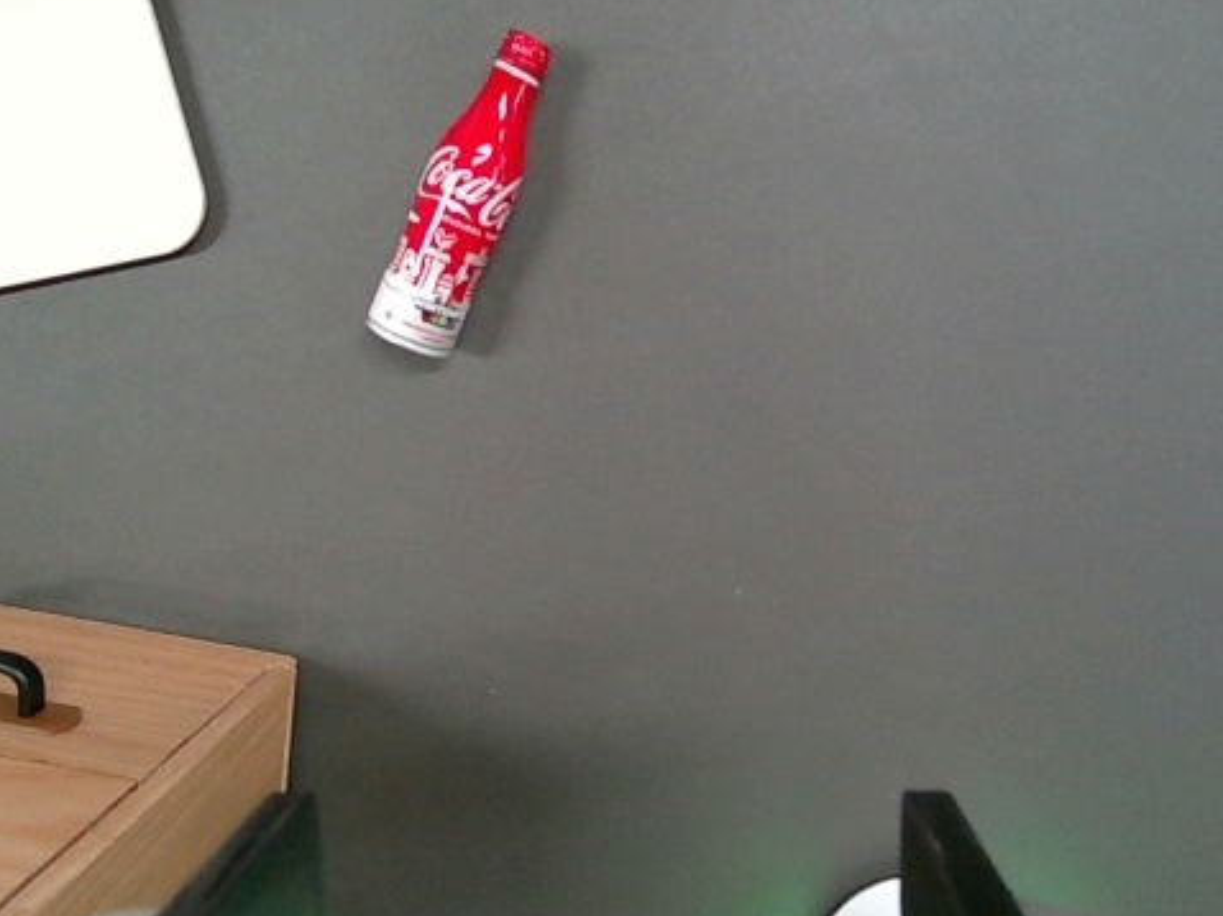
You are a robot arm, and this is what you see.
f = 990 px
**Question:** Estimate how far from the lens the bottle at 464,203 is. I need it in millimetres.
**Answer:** 545 millimetres.

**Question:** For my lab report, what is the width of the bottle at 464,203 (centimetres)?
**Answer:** I'd estimate 5.3 centimetres.

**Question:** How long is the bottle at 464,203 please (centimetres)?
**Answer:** Around 18.7 centimetres, longest side.

